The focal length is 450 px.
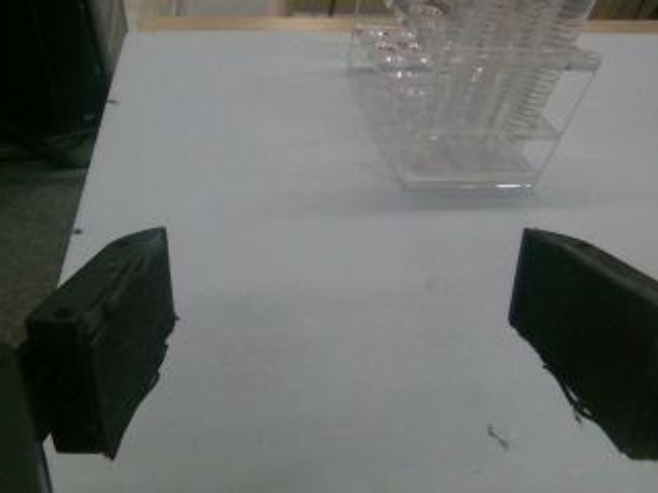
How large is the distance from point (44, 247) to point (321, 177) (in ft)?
3.556

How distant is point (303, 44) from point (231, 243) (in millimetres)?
248

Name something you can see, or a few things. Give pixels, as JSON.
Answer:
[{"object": "clear rack", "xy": [467, 101]}]

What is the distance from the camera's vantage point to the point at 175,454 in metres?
0.133

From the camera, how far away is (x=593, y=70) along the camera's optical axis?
0.705 feet

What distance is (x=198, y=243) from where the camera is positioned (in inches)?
7.80

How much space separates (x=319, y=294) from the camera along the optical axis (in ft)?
0.609

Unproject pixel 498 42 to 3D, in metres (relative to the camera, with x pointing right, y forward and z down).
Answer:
(0.078, 0.211, -0.094)

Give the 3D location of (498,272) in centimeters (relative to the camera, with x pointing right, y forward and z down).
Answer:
(7.6, 20.8, 1.2)

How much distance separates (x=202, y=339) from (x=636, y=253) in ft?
0.690

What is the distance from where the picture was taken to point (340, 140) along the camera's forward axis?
27.4 cm

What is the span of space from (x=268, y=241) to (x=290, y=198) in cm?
3.4

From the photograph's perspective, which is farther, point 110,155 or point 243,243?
point 110,155

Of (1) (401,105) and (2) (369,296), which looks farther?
(1) (401,105)

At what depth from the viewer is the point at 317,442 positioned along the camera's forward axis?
0.142 metres

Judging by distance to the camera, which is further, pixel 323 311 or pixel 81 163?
pixel 81 163

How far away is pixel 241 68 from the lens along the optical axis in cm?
33.5

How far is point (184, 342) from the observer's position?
161mm
